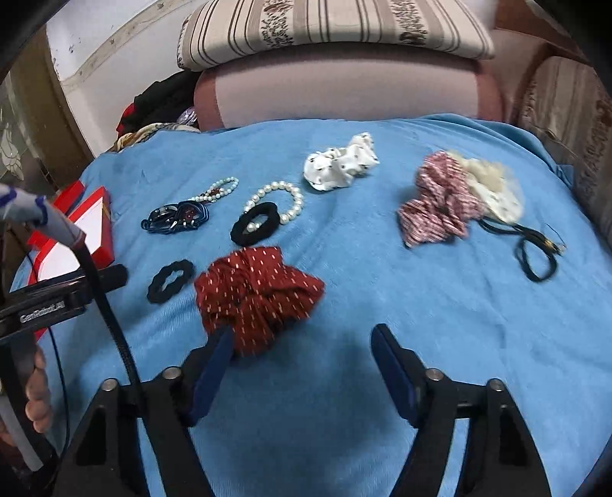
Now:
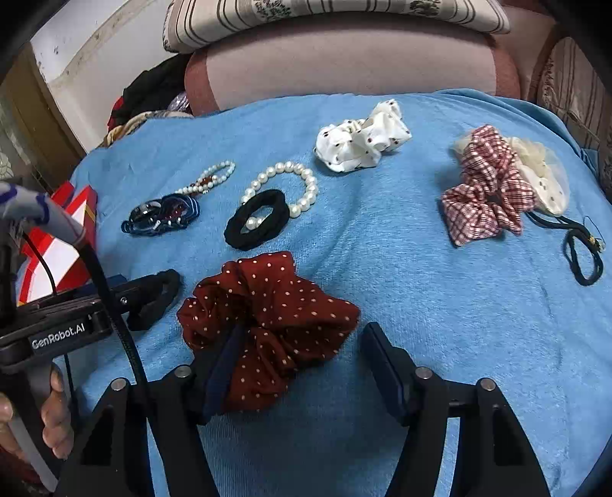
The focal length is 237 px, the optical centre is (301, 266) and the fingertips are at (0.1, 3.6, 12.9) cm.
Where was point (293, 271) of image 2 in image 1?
[281, 260]
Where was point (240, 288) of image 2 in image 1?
[242, 265]
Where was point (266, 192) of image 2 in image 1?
[263, 204]
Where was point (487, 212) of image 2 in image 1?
[434, 221]
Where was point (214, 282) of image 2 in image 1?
[224, 260]
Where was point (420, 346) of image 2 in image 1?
[368, 315]
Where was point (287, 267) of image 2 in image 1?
[277, 256]
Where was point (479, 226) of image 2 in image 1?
[426, 231]
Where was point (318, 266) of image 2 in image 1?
[298, 258]
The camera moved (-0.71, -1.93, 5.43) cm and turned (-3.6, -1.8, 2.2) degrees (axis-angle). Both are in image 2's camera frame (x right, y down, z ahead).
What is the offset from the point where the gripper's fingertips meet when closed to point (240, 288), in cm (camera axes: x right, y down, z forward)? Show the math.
Same point in image 1: (242, 265)
Lens distortion: small
With the camera's turn undone = (242, 265) rotated by (3.6, 1.8, -2.2) degrees = (249, 252)
Shift in y = 252 − 288 = -36 px
Pixels from centre = 252 − 266 = -14 px
Depth = (focal length × move down − pixels from centre × move ahead) ÷ shift = (237 × (-1.93) − (-14) × 5.43) ÷ (-36) = (-457.41 − (-76.02)) ÷ (-36) = -381.39 ÷ (-36) = 10.6 cm
Right of the camera = (x − centre x) × depth ÷ focal length = (240 − 301) × 10.6 ÷ 237 = -2.7 cm
Down from the camera = (y − centre y) × depth ÷ focal length = (288 − 266) × 10.6 ÷ 237 = 1.0 cm
Offset = (right, down, depth) − fingertips = (-2.7, 1.0, 10.6) − (0.1, 3.6, 12.9) = (-2.8, -2.6, -2.3) cm
Is that point where the fingertips would close? no
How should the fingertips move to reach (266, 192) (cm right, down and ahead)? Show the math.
Same point in image 1: (263, 204)
Lens distortion: small
With the camera's turn undone = (263, 204) rotated by (3.6, 1.8, -2.2) degrees = (267, 190)
Shift in y = 190 − 192 = -2 px, too small to triangulate
Depth by eye ≈ 16.6 cm
Right of the camera ≈ -2.6 cm
Down from the camera ≈ -5.5 cm
Offset = (right, down, depth) − fingertips = (-2.6, -5.5, 16.6) − (0.1, 3.6, 12.9) = (-2.7, -9.1, 3.7) cm
Is that point where the fingertips would close? no
